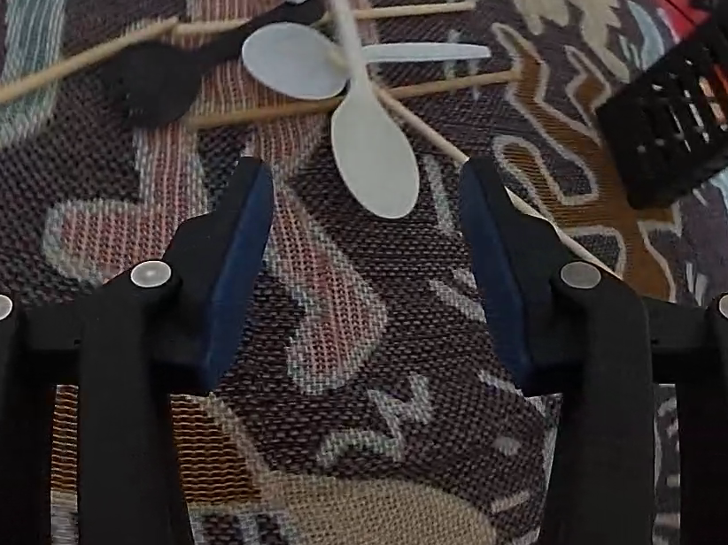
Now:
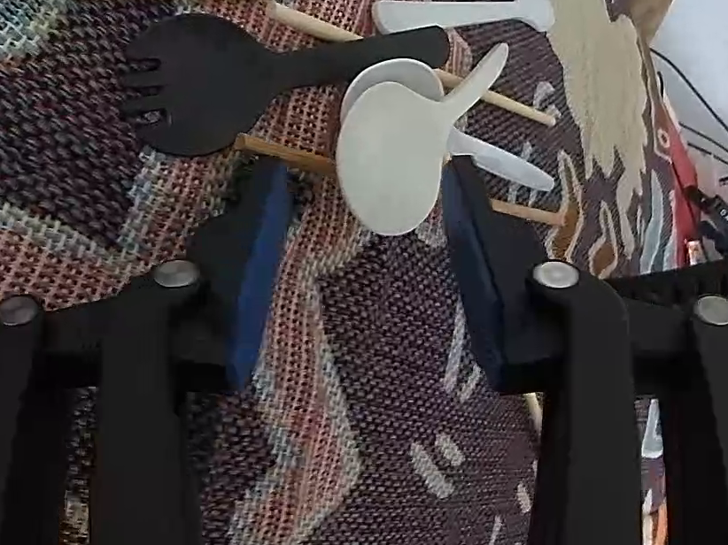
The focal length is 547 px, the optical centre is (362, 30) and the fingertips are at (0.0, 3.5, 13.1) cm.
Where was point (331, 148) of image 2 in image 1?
[259, 94]
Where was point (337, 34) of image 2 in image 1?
[233, 23]
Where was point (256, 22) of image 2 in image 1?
[176, 40]
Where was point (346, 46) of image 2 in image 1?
[242, 28]
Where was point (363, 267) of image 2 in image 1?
[320, 162]
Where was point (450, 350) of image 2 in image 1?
[434, 202]
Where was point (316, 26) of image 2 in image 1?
[217, 25]
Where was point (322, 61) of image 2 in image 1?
[229, 43]
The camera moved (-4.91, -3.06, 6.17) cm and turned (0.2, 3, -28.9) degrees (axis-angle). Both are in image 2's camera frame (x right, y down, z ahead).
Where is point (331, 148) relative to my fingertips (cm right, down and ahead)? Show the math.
Same point in image 1: (259, 94)
Lens distortion: small
With the camera's turn undone = (259, 94) rotated by (-0.2, -3, 28.9) degrees = (211, 31)
Disparity in x = 211 - 331 = -120 px
Pixels from centre = 211 - 362 = -151 px
Depth = (focal length * move right - pixels from centre * move ahead) / disparity = (547 * (-4.91) - (-151) * 6.17) / (-120) = (-2685.77 - (-931.67)) / (-120) = -1754.1 / (-120) = 14.6 cm
Right of the camera = (x - centre x) * depth / focal length = (331 - 362) * 14.6 / 547 = -0.8 cm
Down from the camera = (y - centre y) * depth / focal length = (148 - 30) * 14.6 / 547 = 3.1 cm
From the fingertips = (right, down, depth) - fingertips = (-0.8, 3.1, 14.6) - (0.0, 3.5, 13.1) = (-0.8, -0.4, 1.5) cm
Between the fingers? no
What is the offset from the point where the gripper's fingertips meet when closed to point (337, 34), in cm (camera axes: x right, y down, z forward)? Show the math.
Same point in image 1: (233, 23)
Lens distortion: small
With the camera's turn undone = (233, 23) rotated by (-0.2, -3, 28.9) degrees = (223, -45)
Disparity in x = 223 - 337 = -114 px
Pixels from centre = 223 - 362 = -139 px
Depth = (focal length * move right - pixels from centre * move ahead) / disparity = (547 * (-4.91) - (-139) * 6.17) / (-114) = (-2685.77 - (-857.63)) / (-114) = -1828.14 / (-114) = 16.0 cm
Right of the camera = (x - centre x) * depth / focal length = (337 - 362) * 16.0 / 547 = -0.7 cm
Down from the camera = (y - centre y) * depth / focal length = (34 - 30) * 16.0 / 547 = 0.1 cm
From the fingertips = (right, down, depth) - fingertips = (-0.7, 0.1, 16.0) - (0.0, 3.5, 13.1) = (-0.7, -3.4, 2.9) cm
Between the fingers? no
